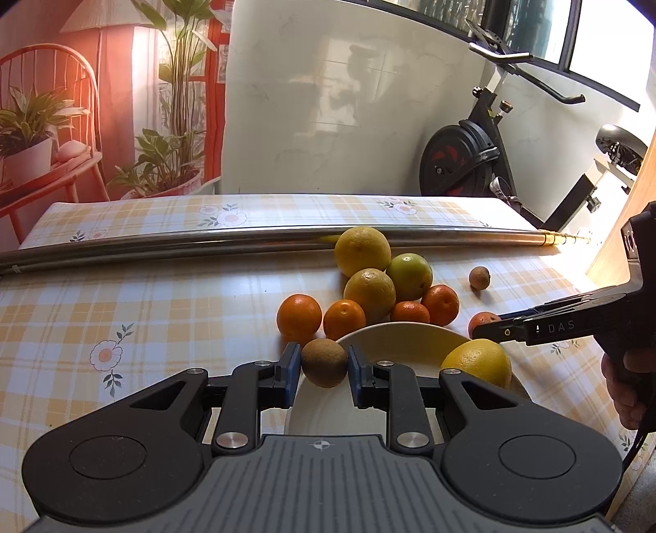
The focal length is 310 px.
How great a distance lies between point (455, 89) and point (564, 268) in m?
1.305

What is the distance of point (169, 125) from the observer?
782 millimetres

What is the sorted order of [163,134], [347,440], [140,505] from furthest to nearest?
[163,134] → [347,440] → [140,505]

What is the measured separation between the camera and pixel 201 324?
0.244 m

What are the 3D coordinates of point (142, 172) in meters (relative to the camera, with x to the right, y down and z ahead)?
(-0.552, -0.322, 0.787)

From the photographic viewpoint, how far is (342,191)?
156.6 centimetres

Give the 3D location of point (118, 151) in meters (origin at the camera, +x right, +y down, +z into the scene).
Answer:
(-0.574, -0.355, 0.671)

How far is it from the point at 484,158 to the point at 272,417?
1.209 metres

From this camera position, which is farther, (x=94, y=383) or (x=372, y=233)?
(x=372, y=233)

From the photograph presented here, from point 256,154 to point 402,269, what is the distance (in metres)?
1.210

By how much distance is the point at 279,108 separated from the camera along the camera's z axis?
1.183m

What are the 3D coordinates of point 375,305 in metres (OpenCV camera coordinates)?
(0.045, 0.024, 0.256)

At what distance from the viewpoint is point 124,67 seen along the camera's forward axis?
20.96 inches

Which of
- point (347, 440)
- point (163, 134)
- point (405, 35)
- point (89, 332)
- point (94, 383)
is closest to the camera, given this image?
point (347, 440)

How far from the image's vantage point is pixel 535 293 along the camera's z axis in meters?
0.354

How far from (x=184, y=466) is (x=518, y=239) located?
0.530 m

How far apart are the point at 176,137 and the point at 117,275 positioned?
768mm

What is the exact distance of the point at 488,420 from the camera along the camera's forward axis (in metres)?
0.061

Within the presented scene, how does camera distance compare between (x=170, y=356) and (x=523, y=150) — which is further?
(x=523, y=150)

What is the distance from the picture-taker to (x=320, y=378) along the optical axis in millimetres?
133

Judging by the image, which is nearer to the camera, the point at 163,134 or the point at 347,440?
the point at 347,440

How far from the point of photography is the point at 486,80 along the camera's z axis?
1214 millimetres

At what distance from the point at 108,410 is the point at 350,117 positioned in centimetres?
148.2
